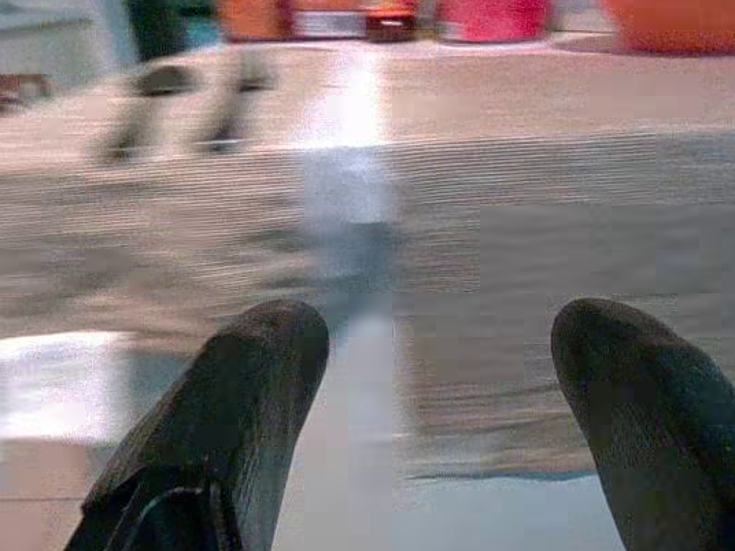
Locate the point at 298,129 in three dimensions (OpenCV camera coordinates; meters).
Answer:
(-0.030, -0.063, 0.240)

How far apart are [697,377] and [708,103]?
0.718 feet

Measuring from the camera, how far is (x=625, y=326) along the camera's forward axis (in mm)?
84

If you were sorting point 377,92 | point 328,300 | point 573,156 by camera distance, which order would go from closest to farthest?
1. point 573,156
2. point 328,300
3. point 377,92

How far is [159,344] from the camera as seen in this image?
0.255 meters

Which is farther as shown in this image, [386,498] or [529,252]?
[386,498]

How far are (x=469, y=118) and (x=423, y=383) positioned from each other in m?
0.130

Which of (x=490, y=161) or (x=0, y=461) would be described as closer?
(x=490, y=161)

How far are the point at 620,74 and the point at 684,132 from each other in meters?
0.117

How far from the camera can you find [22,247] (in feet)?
0.775

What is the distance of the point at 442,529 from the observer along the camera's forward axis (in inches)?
13.85

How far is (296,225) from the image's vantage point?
22.7 cm

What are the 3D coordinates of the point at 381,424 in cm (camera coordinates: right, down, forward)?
(0.8, 8.1, 30.4)

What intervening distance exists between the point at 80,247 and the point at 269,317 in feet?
0.577

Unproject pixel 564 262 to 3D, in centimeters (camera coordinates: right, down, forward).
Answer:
(8.4, -0.6, 23.3)

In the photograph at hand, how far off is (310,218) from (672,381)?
173mm

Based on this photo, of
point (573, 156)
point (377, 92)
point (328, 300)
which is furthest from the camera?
point (377, 92)

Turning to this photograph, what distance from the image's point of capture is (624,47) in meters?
0.396

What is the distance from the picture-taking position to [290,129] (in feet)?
0.791

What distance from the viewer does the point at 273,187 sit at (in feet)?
0.719

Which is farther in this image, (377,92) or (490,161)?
(377,92)

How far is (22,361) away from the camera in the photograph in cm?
26.1

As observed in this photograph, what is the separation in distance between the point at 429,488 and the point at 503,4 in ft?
1.264
